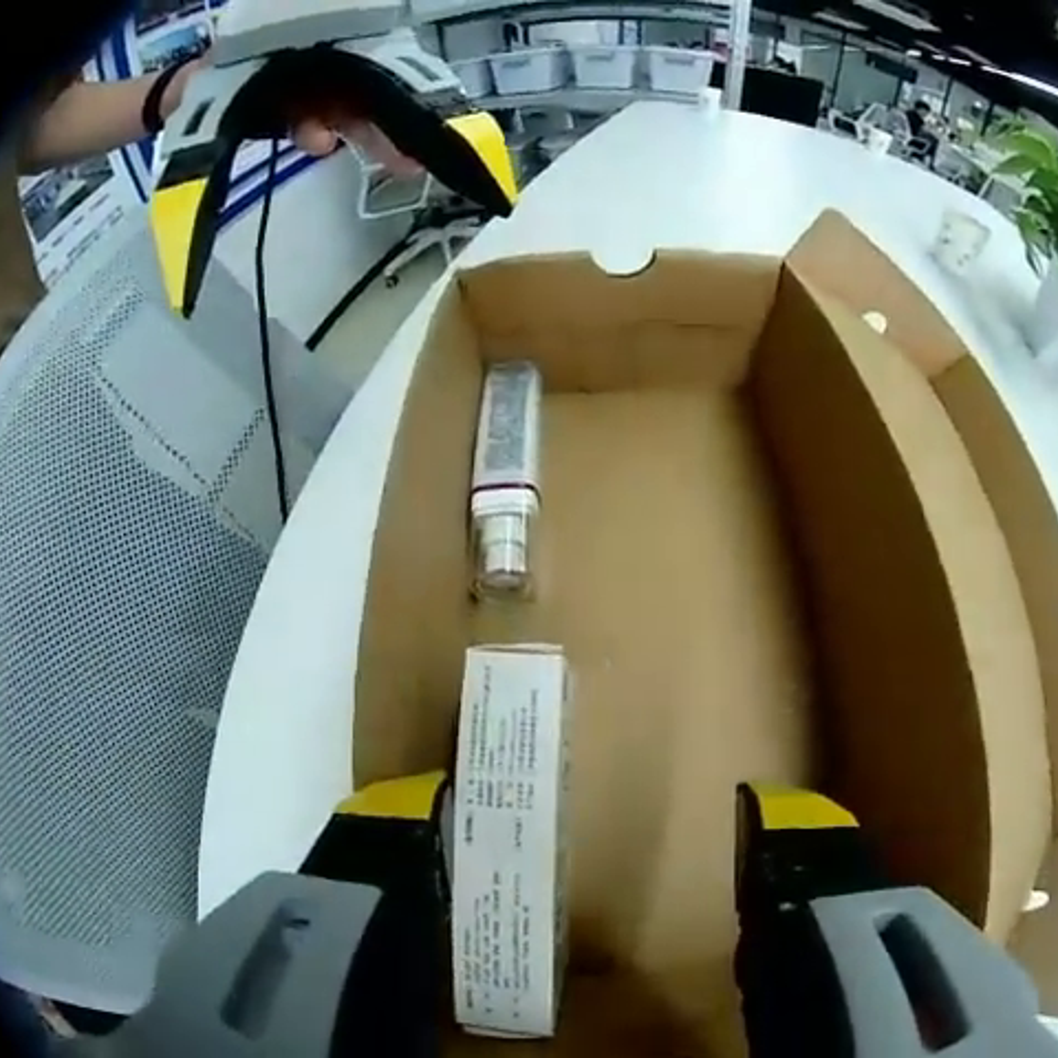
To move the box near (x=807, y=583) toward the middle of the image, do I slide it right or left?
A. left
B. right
A
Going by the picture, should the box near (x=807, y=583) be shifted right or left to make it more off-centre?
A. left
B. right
B
